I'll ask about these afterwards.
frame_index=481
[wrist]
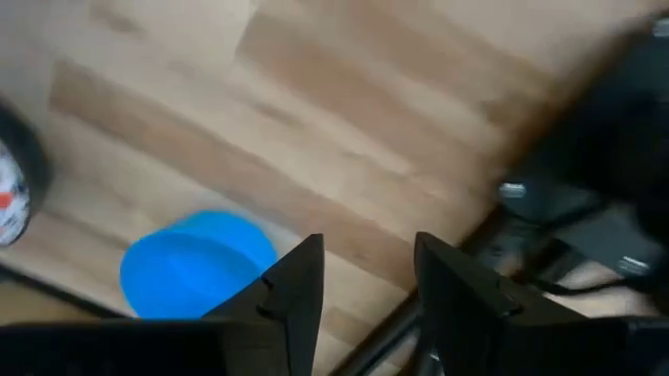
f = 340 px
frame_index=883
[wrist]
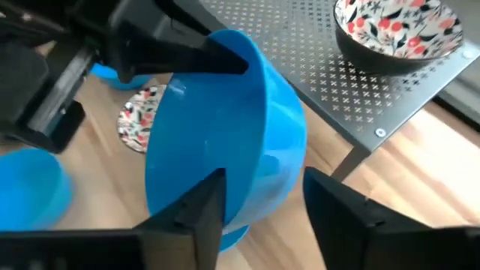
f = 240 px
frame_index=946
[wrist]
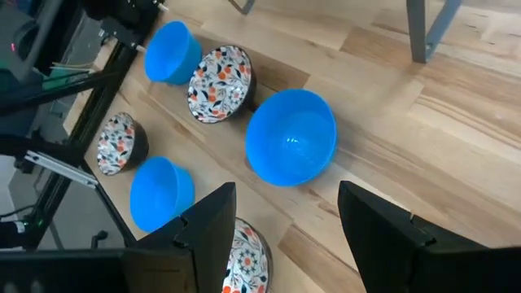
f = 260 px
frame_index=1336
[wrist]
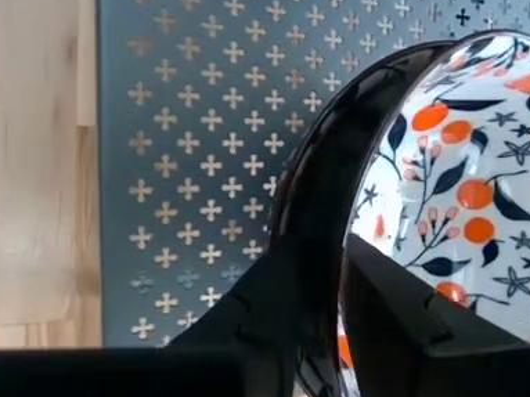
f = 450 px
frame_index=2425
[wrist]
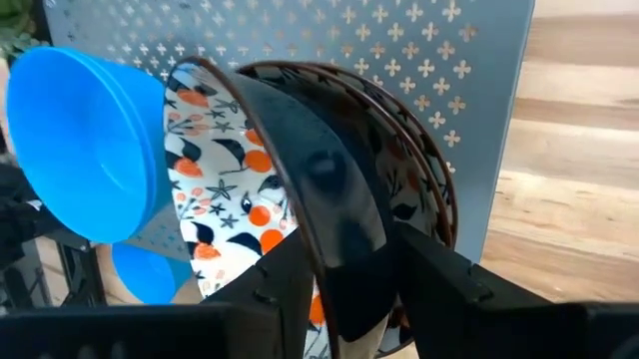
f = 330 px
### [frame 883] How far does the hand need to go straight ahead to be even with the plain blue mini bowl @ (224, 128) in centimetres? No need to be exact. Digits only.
8

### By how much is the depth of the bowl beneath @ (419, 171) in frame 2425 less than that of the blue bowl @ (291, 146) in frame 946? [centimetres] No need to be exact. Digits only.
25

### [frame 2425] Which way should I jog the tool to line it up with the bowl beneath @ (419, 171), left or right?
right

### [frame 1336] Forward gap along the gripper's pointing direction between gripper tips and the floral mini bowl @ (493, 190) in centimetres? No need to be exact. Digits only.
6

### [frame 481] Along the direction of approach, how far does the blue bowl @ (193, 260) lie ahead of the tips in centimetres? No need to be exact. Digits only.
13

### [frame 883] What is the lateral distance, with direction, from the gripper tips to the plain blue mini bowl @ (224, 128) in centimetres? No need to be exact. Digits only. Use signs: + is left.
3

